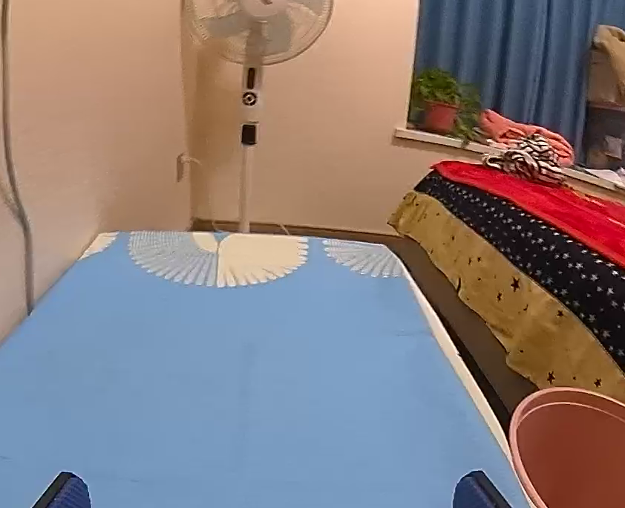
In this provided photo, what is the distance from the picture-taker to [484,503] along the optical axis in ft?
0.284

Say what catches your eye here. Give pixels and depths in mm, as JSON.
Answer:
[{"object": "blue cloth-covered table", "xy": [244, 397], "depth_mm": 356}]

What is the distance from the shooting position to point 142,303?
496mm

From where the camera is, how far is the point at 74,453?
266 mm

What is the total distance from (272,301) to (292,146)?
4.014 ft

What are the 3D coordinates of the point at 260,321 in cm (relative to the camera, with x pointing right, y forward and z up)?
(-5.5, 48.4, -7.2)

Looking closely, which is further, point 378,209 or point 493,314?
point 378,209

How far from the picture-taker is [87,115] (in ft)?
1.950

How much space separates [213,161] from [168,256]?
3.619 feet

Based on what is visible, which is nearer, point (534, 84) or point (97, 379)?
point (97, 379)

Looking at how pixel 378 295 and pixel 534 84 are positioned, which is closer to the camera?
pixel 378 295

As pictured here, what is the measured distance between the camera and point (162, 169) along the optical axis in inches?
45.22

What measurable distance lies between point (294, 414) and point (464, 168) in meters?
0.988

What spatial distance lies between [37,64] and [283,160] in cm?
128.4

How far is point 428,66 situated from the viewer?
2205 millimetres

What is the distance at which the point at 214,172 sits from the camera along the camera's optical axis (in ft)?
5.487

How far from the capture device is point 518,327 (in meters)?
0.692

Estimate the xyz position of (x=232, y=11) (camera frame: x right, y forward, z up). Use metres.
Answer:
(-0.211, 1.198, 0.723)
